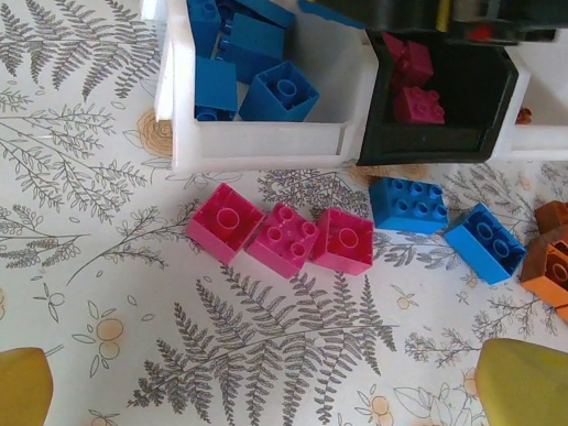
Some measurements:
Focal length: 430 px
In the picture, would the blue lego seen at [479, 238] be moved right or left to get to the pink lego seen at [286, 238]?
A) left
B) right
A) left
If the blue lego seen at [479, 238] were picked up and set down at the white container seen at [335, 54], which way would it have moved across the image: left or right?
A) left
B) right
A) left
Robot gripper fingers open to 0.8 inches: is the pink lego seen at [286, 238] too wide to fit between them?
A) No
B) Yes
B) Yes
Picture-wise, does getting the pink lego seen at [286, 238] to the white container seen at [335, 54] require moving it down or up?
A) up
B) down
A) up
